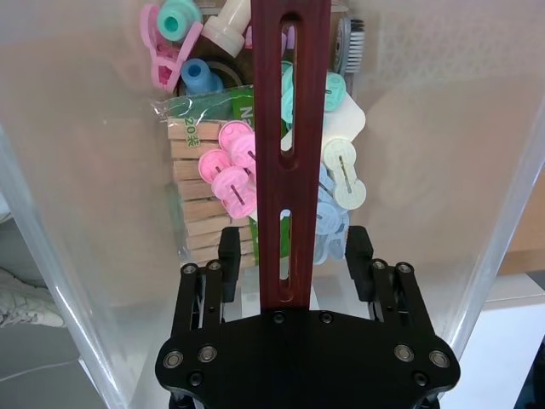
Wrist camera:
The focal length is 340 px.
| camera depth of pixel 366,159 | 0.286 m |
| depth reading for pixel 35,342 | 1.114 m |
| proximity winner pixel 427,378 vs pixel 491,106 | pixel 427,378 |
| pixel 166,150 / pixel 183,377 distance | 0.187 m |
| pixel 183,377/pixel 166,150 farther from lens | pixel 166,150 |
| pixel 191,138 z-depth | 0.230 m |
